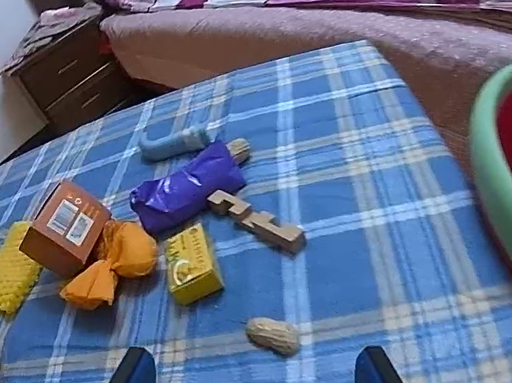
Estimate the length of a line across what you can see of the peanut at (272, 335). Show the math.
Actual span ≈ 2.9 cm
Edge pixels: (245, 325), (300, 345)
Span in pixels = sqrt((300 - 245)^2 + (345 - 325)^2) = 59 px
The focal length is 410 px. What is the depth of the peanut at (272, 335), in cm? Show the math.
Distance = focal length * actual span / span in pixels = 410 * 2.9 / 59 = 20.2 cm
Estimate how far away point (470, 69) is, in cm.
52.9
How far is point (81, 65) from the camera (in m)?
1.528
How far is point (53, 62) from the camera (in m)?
1.444
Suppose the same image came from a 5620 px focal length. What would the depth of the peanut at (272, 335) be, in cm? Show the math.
Distance = focal length * actual span / span in pixels = 5620 * 2.9 / 59 = 276.2 cm
